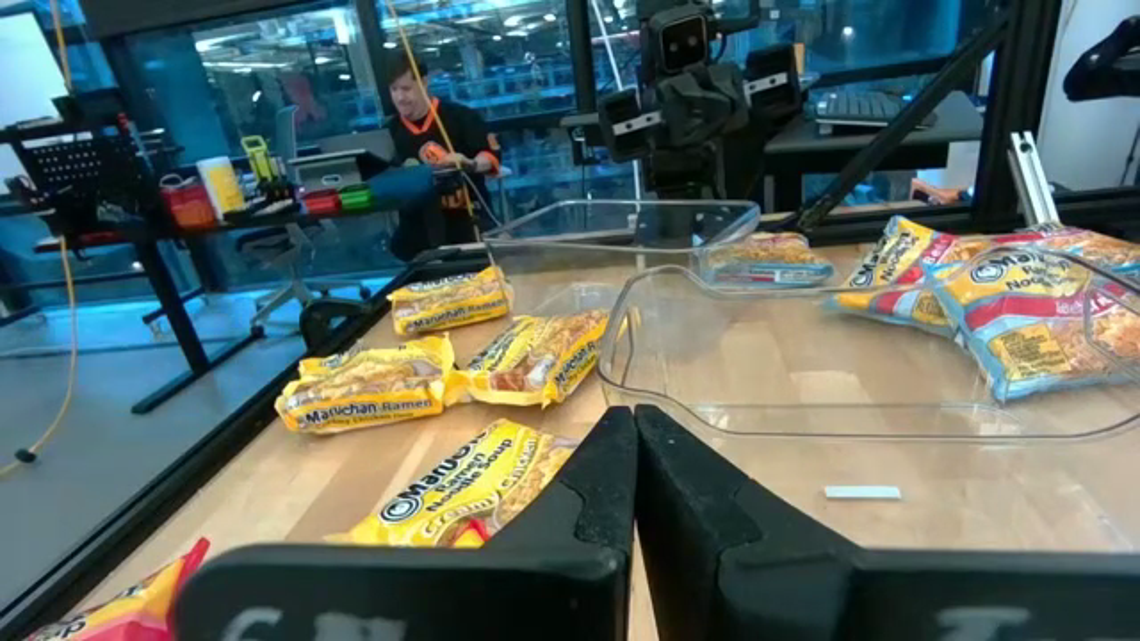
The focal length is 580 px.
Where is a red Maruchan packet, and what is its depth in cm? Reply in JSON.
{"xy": [145, 597], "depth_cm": 26.3}
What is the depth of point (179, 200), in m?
2.14
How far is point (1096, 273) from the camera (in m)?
0.41
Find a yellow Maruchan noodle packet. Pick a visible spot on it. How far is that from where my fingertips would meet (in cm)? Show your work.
Where the fingertips would meet: at (628, 428), depth ≈ 11.0 cm
Yellow Maruchan noodle packet: at (378, 389), depth ≈ 44.9 cm
Ahead = object depth - fingertip depth = 44.9 - 11.0 = 33.9 cm
Right of the fingertips ≈ -16.3 cm
Down from the fingertips ≈ 2.9 cm
Total distance = √(ahead² + right² + down²) = √(33.9² + (-16.3)² + 2.9²) = 37.7 cm
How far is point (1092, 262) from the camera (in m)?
0.43
